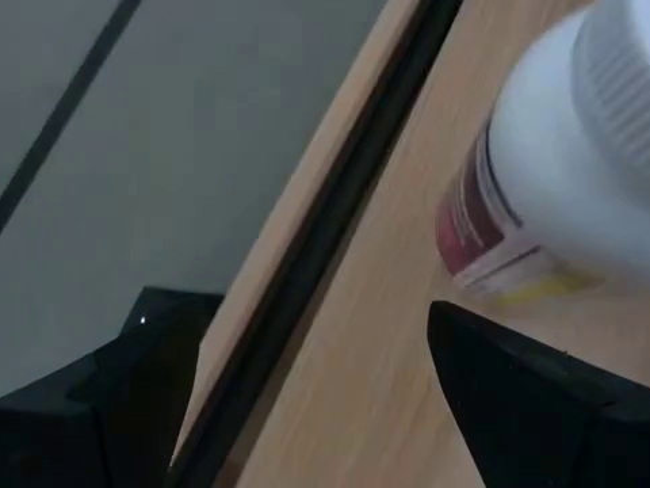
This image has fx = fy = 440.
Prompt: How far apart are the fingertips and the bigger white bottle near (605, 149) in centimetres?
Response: 6.9

